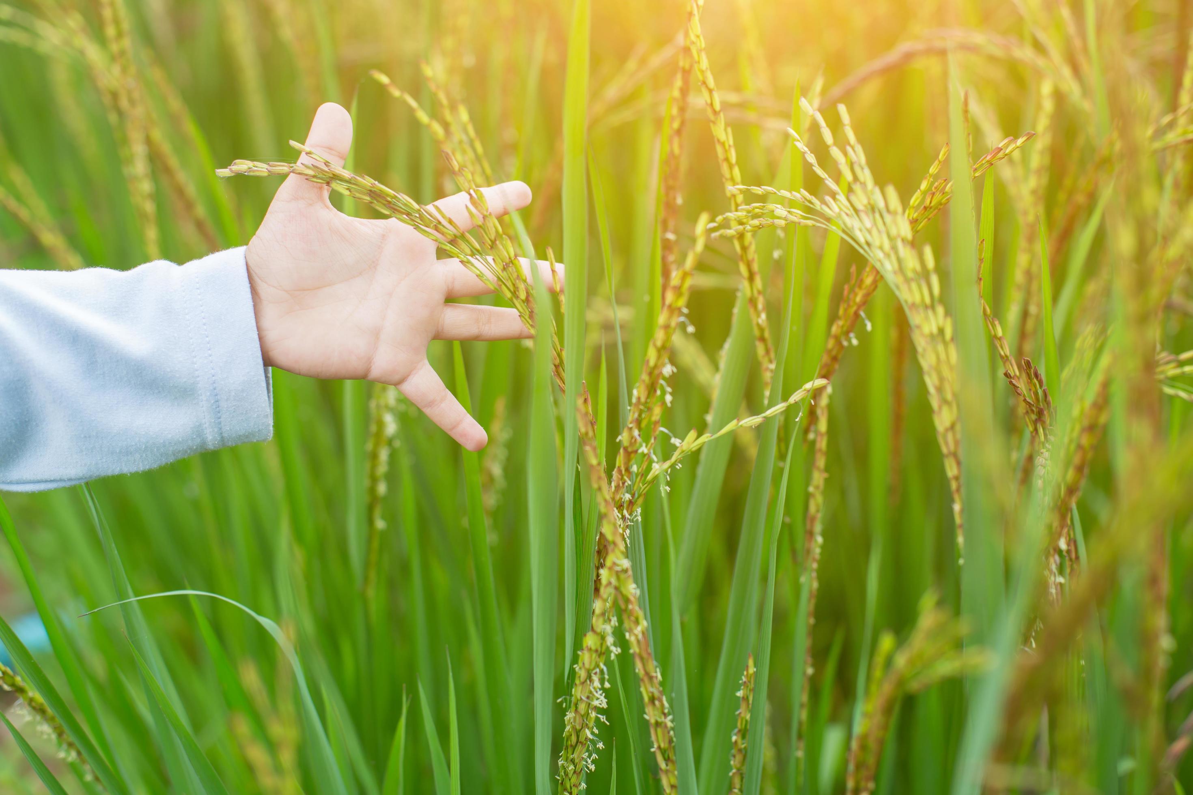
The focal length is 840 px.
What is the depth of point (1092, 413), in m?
0.234
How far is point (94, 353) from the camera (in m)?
0.357
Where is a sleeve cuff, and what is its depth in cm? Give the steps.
Pixel: (228, 349)
Endpoints: (214, 254), (242, 440)
Size in pixels = √((242 - 214)² + (440 - 254)²) = 188 px
True size ≈ 8.0 cm
Depth = focal length × true size / size in pixels = 840 × 8.0 / 188 = 35.7 cm
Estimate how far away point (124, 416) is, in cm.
35.9
